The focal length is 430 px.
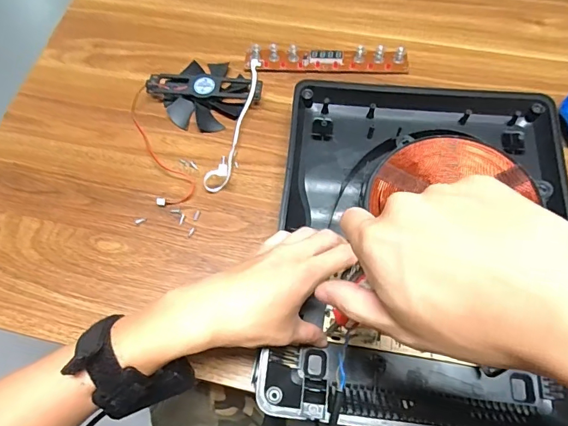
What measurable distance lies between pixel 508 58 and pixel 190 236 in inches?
18.06

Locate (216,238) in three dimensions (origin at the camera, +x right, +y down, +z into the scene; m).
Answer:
(-0.073, 0.028, 0.467)

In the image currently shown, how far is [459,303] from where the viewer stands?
7.12 inches

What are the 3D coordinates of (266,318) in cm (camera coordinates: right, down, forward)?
(-1.4, 8.0, 32.9)

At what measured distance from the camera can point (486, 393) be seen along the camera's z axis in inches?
14.90

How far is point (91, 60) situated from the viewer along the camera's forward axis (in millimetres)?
579

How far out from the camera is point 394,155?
1.457ft

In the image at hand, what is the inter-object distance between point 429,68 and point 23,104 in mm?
521

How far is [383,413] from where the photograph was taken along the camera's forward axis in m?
0.377

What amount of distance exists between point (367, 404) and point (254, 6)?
21.41 inches

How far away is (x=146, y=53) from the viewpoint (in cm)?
59.5

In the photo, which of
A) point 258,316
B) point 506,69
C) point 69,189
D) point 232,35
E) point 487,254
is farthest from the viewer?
point 232,35

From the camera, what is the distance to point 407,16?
61.1cm

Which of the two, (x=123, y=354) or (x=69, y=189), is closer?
(x=123, y=354)

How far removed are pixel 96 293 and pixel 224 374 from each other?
15.8 centimetres

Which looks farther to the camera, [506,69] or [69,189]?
[506,69]

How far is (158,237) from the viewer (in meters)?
0.471

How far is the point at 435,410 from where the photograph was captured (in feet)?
1.232

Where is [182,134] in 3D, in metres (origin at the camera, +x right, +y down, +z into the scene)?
(-0.125, -0.096, 0.527)

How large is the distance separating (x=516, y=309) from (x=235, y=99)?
0.443m

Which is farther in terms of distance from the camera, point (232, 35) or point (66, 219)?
point (232, 35)

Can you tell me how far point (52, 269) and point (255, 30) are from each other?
41.0 centimetres

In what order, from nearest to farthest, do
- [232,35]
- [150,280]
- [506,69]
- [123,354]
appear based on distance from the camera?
[123,354]
[150,280]
[506,69]
[232,35]
